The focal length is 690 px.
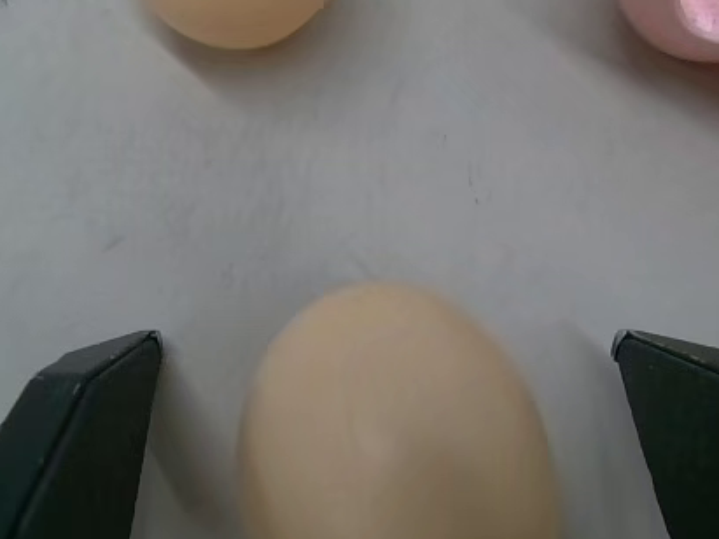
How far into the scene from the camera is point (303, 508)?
0.076m

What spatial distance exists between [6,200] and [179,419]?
0.047m

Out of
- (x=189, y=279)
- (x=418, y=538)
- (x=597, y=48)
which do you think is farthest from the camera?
(x=597, y=48)

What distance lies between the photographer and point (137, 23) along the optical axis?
12.4 cm

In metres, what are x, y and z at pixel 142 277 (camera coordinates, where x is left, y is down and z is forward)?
(0.034, 0.001, 0.108)

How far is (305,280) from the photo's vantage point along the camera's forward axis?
110 mm

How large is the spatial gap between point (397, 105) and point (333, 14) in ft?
0.071

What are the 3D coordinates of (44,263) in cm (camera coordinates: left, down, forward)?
(5.0, -0.1, 10.7)

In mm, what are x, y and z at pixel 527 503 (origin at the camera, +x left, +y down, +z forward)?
(-20, 27, 80)

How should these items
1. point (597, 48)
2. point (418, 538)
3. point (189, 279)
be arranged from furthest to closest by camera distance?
point (597, 48) > point (189, 279) > point (418, 538)

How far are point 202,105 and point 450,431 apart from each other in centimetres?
7.3

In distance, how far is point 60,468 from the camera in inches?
2.51

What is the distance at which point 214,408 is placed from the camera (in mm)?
101

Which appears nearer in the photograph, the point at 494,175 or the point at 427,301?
the point at 427,301

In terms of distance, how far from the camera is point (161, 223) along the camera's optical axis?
11.2 cm

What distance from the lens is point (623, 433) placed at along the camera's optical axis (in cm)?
10.5

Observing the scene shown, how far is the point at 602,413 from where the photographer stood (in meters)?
0.106

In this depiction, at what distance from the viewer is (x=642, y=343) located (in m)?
0.095

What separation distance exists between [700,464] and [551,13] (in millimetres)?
88

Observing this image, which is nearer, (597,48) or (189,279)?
(189,279)

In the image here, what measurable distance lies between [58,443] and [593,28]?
0.118 m

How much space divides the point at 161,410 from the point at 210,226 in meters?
0.031
